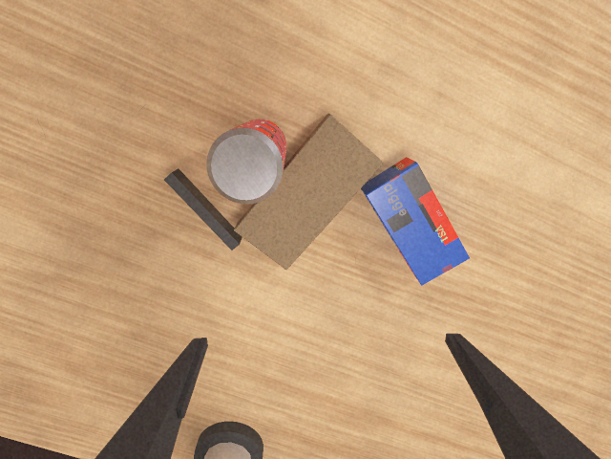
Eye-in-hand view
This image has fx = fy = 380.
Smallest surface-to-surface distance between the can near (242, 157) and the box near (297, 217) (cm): 0.5
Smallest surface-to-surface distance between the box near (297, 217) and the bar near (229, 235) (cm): 0.7
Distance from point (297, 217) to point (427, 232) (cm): 13.1
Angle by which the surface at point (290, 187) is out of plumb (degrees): 90
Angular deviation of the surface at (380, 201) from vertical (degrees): 90
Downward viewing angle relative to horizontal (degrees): 71
